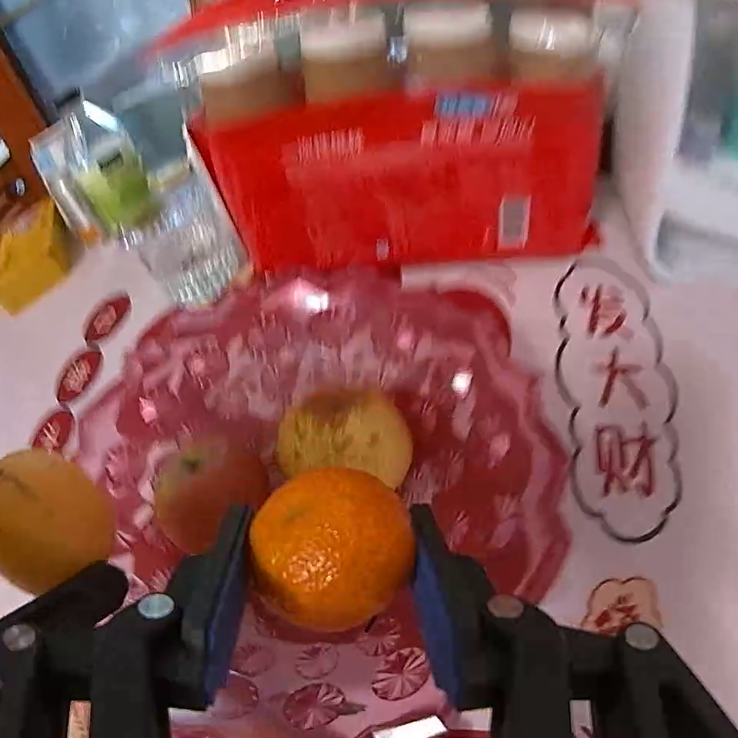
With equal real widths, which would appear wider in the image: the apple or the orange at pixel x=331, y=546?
The orange
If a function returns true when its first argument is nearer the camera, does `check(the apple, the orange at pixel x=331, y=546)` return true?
No
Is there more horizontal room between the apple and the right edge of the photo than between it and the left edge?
Yes
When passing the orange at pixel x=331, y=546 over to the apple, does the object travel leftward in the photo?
Yes
